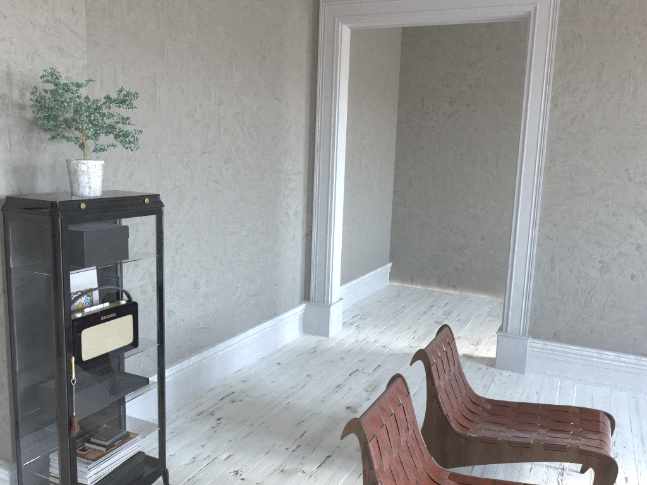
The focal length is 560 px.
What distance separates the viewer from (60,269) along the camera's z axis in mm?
2071

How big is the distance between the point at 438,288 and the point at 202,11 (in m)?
4.65

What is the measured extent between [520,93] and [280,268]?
363 centimetres

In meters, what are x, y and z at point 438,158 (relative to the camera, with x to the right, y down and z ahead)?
(1.13, -1.05, 6.95)

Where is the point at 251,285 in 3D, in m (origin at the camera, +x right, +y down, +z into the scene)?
(-0.76, 0.34, 4.40)

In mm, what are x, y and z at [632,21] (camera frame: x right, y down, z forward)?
(1987, -1543, 3900)

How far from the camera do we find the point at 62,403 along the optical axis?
84.8 inches

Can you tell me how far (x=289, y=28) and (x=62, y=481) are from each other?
361 centimetres

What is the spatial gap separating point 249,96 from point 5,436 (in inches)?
105

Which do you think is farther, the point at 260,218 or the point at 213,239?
the point at 260,218

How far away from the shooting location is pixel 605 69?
13.1 ft

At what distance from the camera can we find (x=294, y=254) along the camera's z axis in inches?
197

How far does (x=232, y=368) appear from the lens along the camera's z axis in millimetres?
4237

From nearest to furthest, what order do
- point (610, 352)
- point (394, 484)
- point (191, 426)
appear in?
point (394, 484) < point (191, 426) < point (610, 352)

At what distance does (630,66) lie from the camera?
394cm

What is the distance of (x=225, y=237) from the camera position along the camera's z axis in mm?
4030

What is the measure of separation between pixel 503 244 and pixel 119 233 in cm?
527

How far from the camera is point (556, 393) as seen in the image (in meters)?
4.13

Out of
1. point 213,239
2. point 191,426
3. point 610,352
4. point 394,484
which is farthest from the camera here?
point 610,352

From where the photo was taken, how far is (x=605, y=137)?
4.06 metres

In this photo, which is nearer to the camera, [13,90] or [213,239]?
[13,90]

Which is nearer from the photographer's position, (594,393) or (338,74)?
(594,393)

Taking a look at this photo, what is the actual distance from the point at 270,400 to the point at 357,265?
2.80 m
